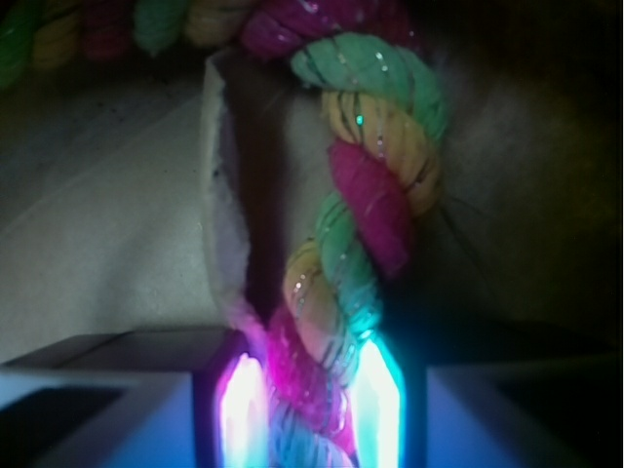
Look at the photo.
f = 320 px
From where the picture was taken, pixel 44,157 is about 6.4 centimeters away.
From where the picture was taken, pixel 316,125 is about 6.2 centimeters away.
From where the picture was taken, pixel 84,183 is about 6.4 centimeters away.
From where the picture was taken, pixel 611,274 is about 6.1 centimeters away.
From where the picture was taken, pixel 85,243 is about 6.4 centimeters away.
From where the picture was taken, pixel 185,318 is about 6.3 centimeters away.
